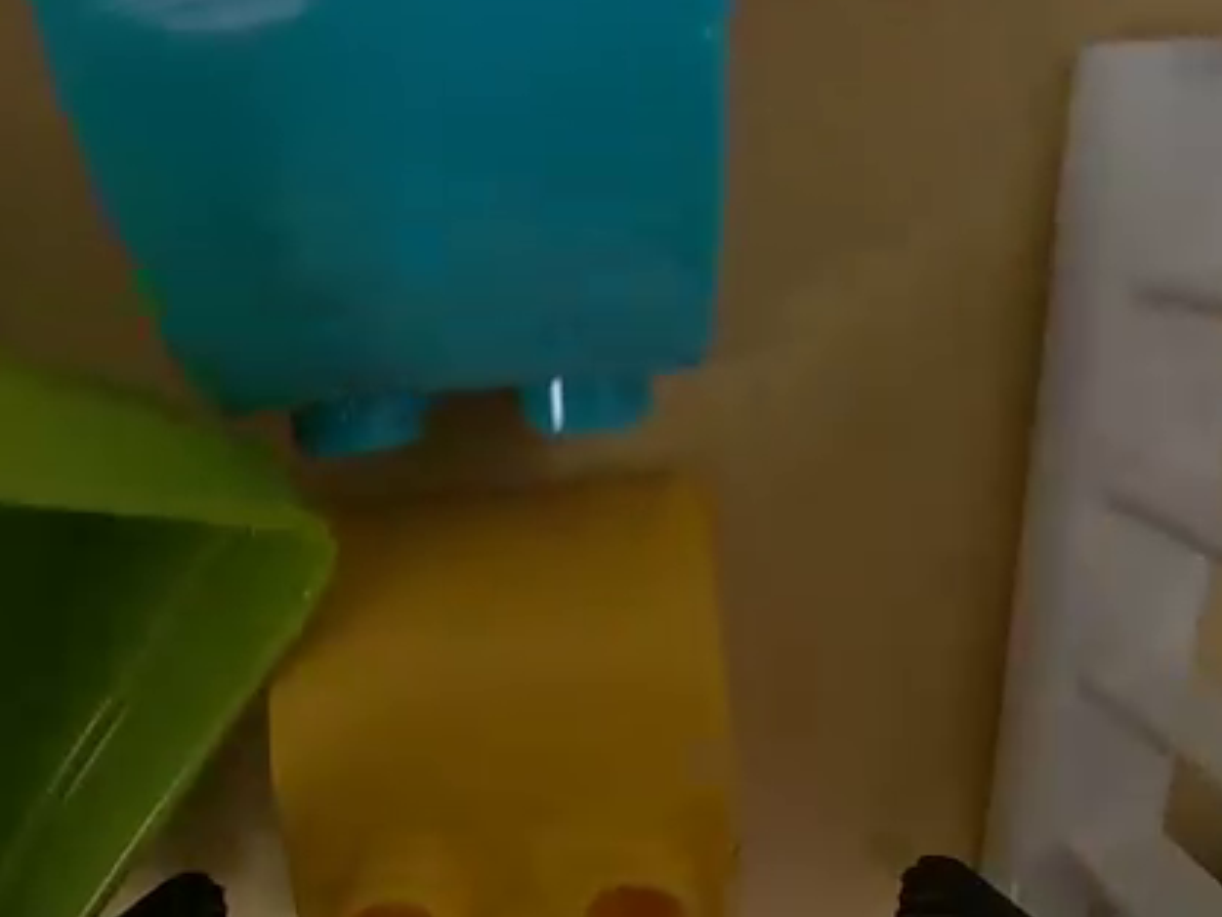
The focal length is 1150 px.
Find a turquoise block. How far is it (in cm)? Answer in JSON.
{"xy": [423, 121], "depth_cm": 6.0}
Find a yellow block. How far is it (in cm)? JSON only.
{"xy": [517, 739], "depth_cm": 7.7}
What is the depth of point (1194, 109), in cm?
8.2
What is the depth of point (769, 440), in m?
0.094
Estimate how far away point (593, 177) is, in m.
0.063
